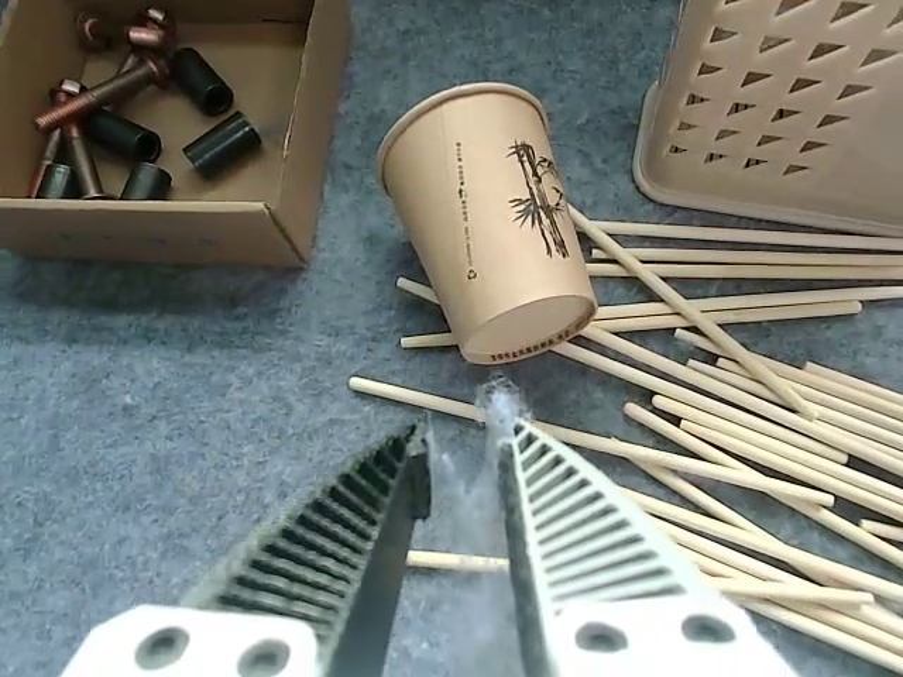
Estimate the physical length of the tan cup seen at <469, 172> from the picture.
close to 10.7 centimeters
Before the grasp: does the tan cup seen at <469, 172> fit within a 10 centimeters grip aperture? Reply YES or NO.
YES
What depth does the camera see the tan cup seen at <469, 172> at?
About 22.8 centimeters from the camera.
